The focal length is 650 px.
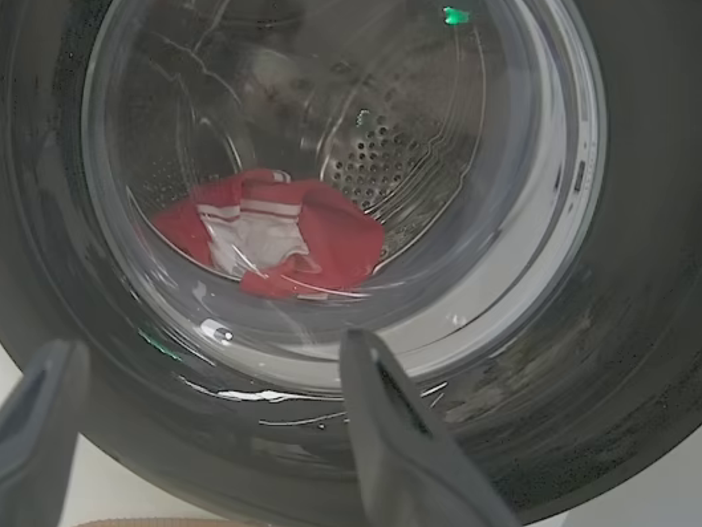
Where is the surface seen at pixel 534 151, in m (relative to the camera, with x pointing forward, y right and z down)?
(0.423, 0.112, -0.070)

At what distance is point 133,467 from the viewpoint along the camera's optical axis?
0.40m

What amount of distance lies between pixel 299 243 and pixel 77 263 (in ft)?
0.59

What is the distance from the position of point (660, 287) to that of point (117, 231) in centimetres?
31.5

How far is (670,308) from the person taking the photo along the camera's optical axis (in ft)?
1.14

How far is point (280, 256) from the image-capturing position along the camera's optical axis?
512 millimetres

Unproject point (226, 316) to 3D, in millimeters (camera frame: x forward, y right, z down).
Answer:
(460, -90, 39)

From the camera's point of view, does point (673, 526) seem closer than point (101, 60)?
No

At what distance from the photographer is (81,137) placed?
0.37 metres

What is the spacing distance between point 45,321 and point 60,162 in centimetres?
10.3

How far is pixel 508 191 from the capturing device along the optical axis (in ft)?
1.46

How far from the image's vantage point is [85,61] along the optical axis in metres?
0.35

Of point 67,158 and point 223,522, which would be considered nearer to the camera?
point 67,158

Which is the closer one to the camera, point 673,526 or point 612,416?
point 612,416

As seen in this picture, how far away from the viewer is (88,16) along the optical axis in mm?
337

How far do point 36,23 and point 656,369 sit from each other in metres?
0.37

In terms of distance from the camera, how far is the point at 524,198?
431 millimetres
